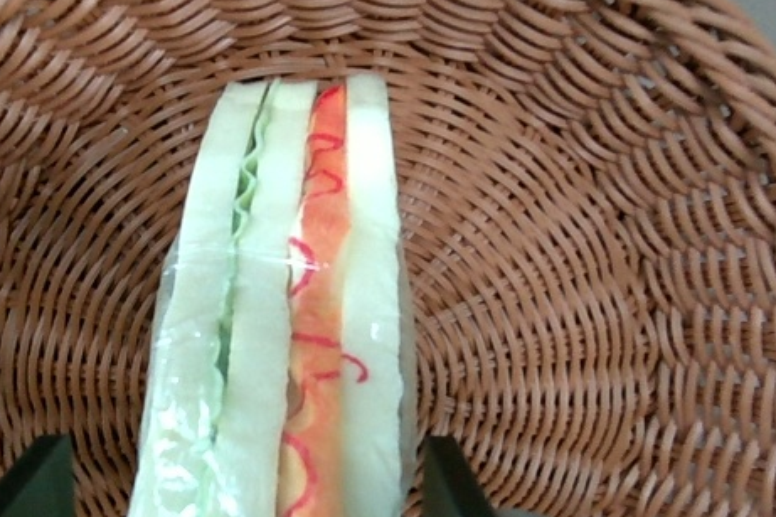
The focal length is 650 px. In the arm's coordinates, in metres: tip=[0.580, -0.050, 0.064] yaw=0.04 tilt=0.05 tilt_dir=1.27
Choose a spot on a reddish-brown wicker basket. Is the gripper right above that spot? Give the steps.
Reddish-brown wicker basket: at (616, 174)
Spot straight below the gripper: (252, 451)
Gap right in the image ≈ 0.112 m
Gap up in the image ≈ 0.068 m
Image right, in the arm's axes = (cos(yaw), sin(yaw)) = (cos(0.04), sin(0.04)) = (0.999, 0.040)
Image up, in the arm's axes = (-sin(yaw), cos(yaw)) = (-0.040, 0.999)
Move = gap right × image right + gap up × image up = 0.112 × (0.999, 0.040) + 0.068 × (-0.040, 0.999) = (0.109, 0.072) m
New position = tip + move = (0.580, -0.050) + (0.109, 0.072) = (0.689, 0.022) m
Distance to move = √(0.109² + 0.072²) = 0.131 m
Lined up (within 0.02 m)? 0.131 ≥ 0.02, so no
